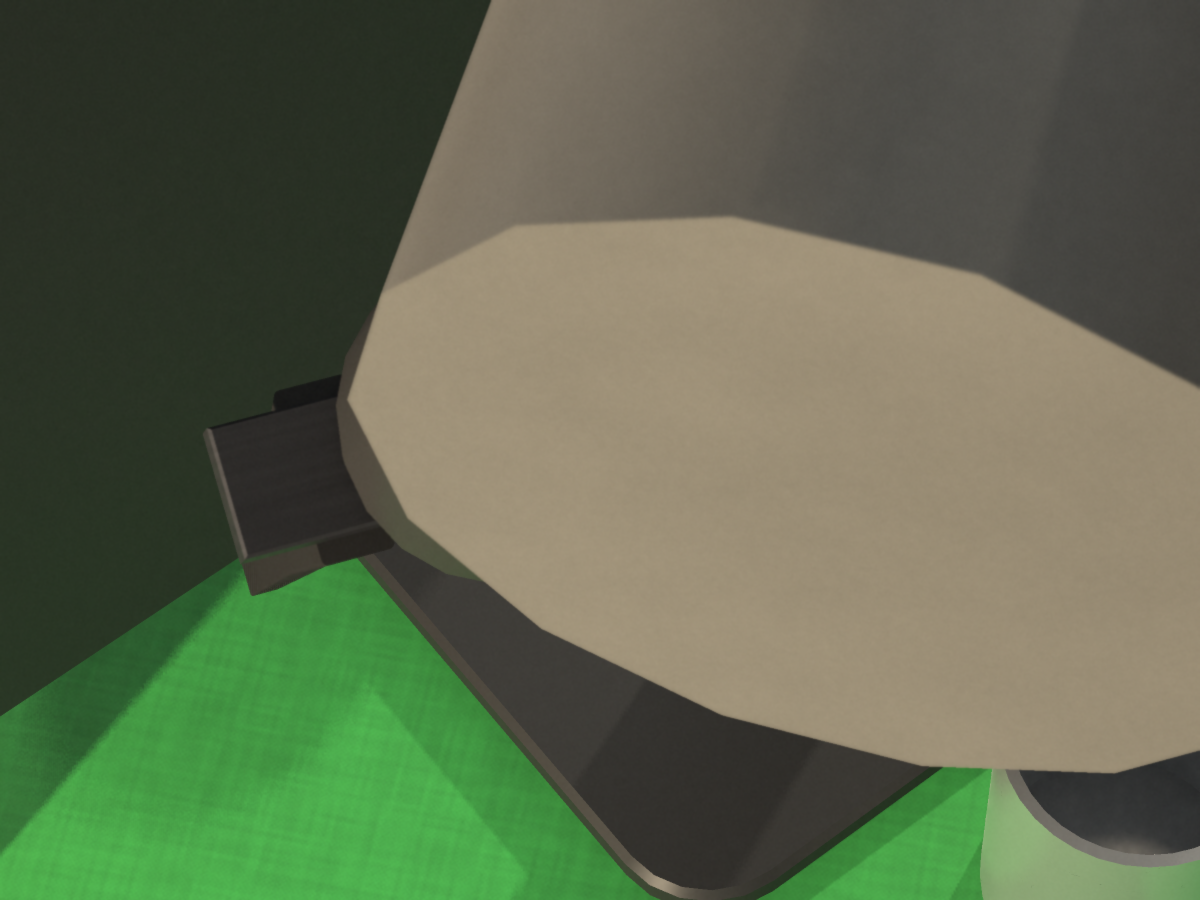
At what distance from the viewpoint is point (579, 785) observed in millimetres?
993

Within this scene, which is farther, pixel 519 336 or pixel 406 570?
pixel 406 570

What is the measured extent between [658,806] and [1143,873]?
0.135 m

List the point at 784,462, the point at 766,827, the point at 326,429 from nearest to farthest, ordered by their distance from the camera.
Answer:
the point at 784,462
the point at 326,429
the point at 766,827

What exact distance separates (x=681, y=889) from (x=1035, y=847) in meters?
0.098

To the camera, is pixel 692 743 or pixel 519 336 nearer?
pixel 519 336

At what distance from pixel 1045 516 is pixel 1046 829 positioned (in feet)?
1.698

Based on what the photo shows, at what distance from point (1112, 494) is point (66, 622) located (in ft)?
1.558

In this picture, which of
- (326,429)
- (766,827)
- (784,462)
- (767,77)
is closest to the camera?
(767,77)

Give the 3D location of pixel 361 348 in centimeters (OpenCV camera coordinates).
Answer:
(-3.5, -1.5, 58.8)

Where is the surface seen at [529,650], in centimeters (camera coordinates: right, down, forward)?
(-1.8, 5.0, 101.2)

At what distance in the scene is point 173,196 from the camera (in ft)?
2.468

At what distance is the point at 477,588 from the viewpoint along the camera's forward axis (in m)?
1.022

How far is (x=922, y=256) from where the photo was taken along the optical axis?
1.214 feet

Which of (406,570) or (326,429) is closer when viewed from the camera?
(326,429)

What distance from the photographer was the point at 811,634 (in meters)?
0.438

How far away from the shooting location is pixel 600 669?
3.311 ft

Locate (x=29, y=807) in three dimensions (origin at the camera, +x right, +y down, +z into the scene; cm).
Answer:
(-14.1, 8.8, 100.5)

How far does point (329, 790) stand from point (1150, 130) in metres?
0.644

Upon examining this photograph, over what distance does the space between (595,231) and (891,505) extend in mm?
48

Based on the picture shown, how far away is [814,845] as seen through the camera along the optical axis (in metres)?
0.985

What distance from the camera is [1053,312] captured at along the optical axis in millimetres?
371

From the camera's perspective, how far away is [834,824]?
986 mm
